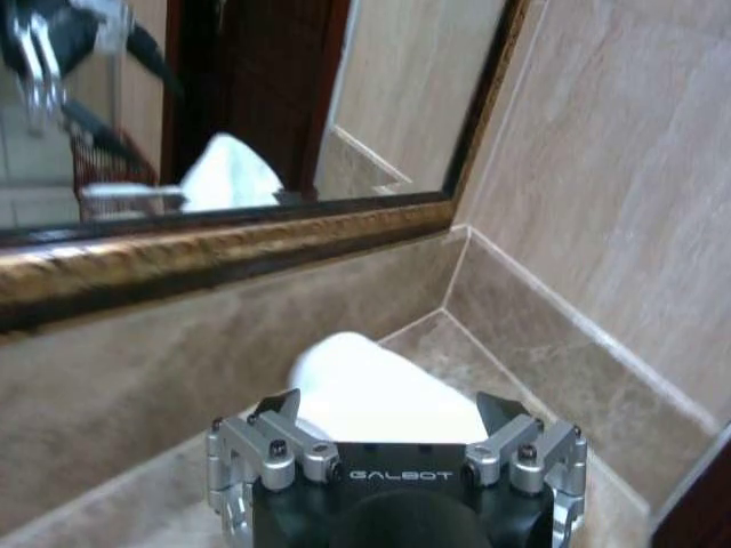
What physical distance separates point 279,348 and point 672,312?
482 millimetres

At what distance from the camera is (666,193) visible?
0.46 m

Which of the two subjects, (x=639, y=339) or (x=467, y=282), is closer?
(x=639, y=339)

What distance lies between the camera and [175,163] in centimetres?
131.1

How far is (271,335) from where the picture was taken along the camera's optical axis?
0.36 metres

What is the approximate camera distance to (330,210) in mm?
342

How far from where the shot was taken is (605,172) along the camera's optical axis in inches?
19.39

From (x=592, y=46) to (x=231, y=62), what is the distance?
1.01 meters

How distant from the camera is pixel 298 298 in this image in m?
0.36

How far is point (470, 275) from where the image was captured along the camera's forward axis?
0.62 m

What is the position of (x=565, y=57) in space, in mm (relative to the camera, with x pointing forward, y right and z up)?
(505, 271, 227)

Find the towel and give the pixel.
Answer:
(378,383)

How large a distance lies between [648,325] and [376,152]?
0.48 m

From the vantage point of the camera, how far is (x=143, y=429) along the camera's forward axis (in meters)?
0.29

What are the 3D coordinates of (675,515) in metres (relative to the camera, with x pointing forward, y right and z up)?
(0.474, 0.395, -0.227)

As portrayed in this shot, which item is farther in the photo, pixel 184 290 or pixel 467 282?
pixel 467 282

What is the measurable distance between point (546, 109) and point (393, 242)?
0.28 meters

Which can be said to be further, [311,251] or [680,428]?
[680,428]
